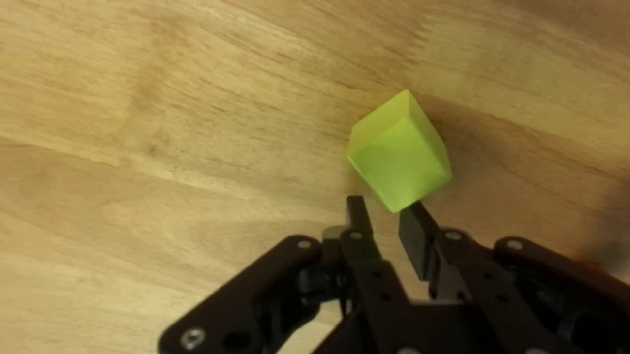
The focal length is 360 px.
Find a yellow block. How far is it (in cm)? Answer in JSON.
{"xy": [401, 162], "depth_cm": 13.1}
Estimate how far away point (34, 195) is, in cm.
18.4
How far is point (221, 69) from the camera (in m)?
0.151
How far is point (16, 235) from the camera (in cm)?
19.7
